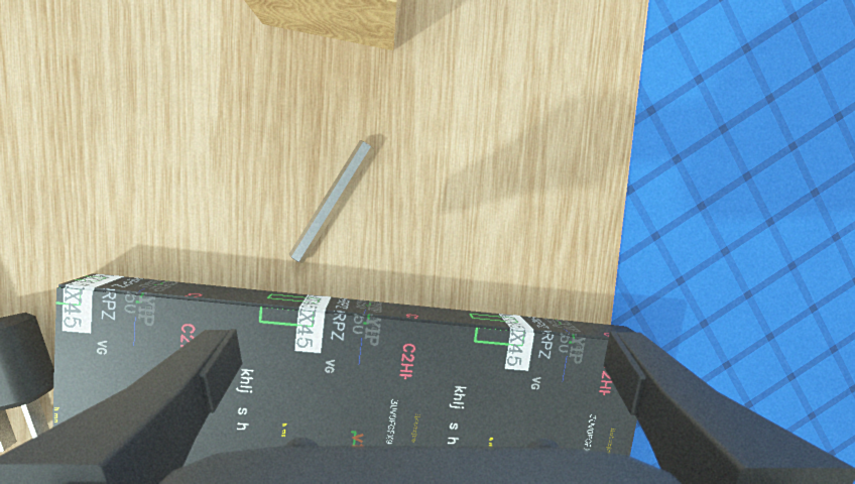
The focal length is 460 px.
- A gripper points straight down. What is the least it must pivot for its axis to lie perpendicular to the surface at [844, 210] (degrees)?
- ~0 degrees
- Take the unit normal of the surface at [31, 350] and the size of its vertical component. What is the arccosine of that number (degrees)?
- ~90 degrees
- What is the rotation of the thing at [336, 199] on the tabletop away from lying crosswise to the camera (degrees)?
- ~57 degrees
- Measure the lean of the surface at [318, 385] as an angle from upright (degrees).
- ~90 degrees
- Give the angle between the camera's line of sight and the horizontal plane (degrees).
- ~81 degrees
